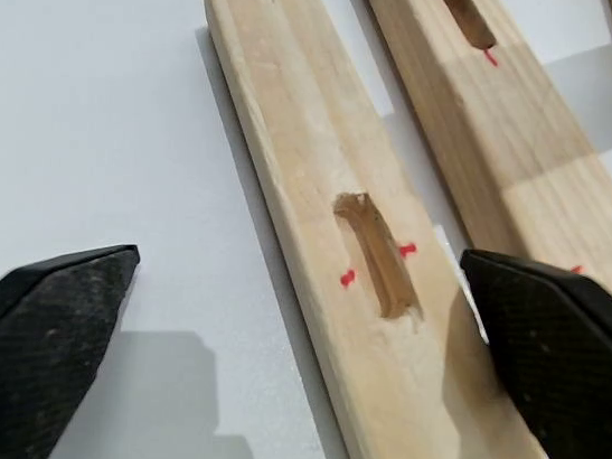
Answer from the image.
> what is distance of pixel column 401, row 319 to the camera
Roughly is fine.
about 84 millimeters
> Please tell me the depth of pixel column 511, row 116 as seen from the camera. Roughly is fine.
about 112 millimeters
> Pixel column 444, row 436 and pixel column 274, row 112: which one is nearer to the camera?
pixel column 444, row 436
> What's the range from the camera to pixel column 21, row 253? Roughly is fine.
about 101 millimeters
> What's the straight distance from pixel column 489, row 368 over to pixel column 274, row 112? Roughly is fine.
about 89 millimeters
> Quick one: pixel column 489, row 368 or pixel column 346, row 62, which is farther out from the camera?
pixel column 346, row 62
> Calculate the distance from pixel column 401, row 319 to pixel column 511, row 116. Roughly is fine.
about 77 millimeters
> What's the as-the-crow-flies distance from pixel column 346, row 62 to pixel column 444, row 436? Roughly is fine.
about 110 millimeters
